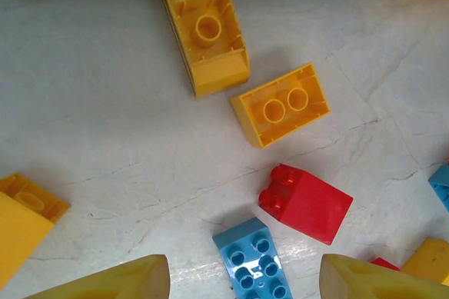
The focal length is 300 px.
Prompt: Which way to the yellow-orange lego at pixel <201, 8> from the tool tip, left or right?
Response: Left.

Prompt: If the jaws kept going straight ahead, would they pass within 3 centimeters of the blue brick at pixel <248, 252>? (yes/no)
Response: No.

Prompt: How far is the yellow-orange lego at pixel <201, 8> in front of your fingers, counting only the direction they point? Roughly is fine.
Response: 10 centimeters.

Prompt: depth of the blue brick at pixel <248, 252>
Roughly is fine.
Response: 17 centimeters.

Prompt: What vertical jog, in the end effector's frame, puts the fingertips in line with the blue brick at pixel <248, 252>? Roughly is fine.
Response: 5 centimeters down.

